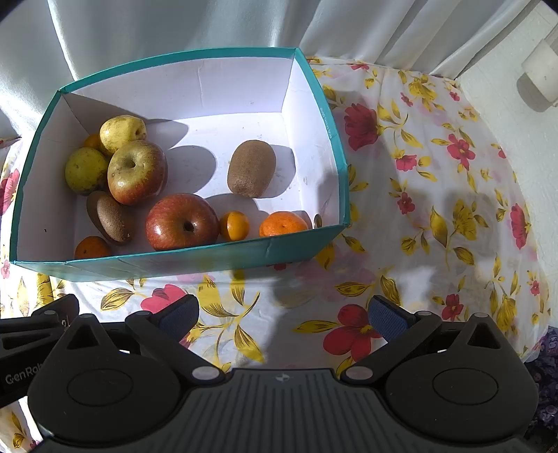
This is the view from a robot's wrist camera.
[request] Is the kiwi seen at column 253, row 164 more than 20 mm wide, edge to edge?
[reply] Yes.
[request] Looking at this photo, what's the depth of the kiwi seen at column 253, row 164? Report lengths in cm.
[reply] 25.5 cm.
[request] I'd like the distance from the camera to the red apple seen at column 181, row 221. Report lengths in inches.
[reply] 8.4 in.
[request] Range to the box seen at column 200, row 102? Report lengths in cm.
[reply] 28.2 cm.
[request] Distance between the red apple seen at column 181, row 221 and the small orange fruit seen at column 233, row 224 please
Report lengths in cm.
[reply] 5.1 cm.
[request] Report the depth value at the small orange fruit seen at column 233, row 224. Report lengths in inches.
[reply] 9.6 in.
